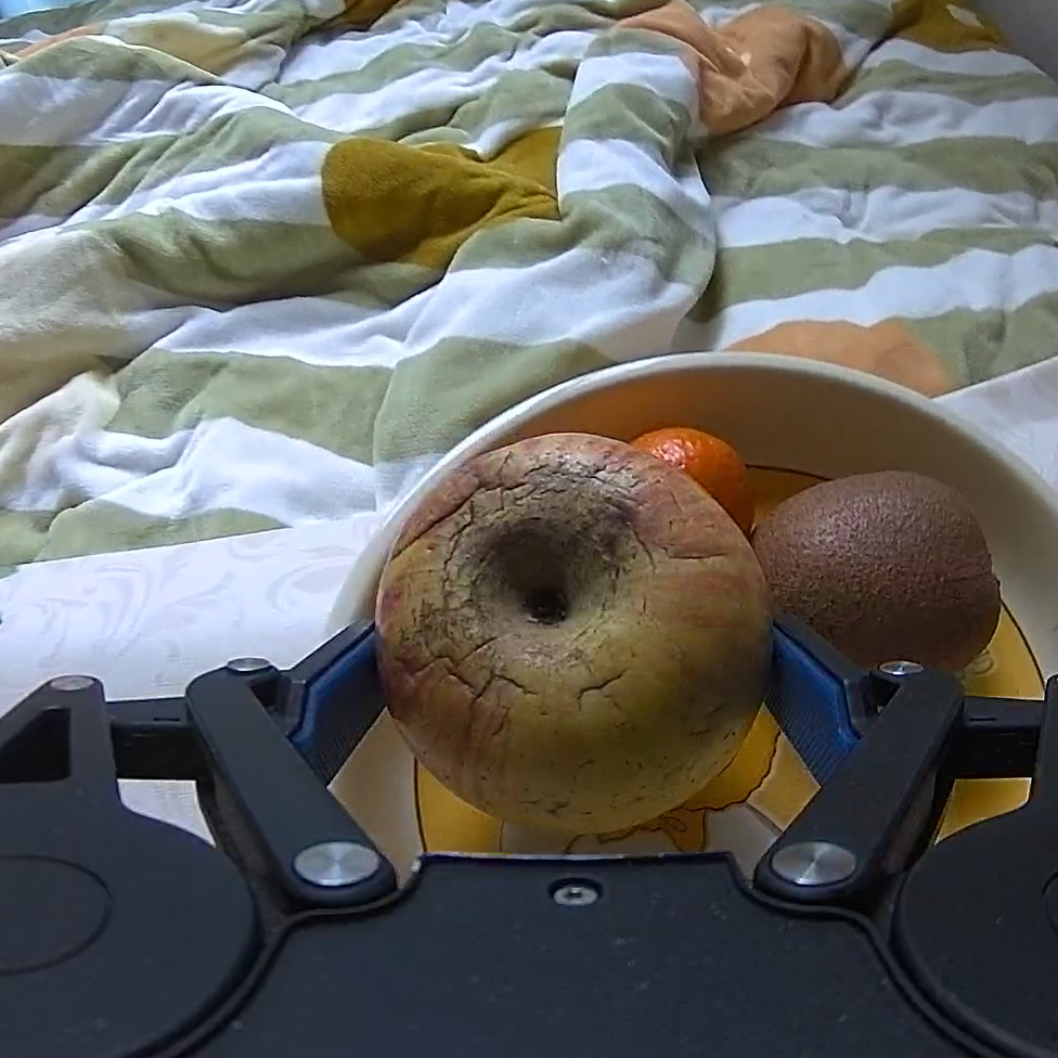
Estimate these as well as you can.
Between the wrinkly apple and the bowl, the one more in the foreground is the wrinkly apple.
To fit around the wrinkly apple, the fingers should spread 0.063 meters.
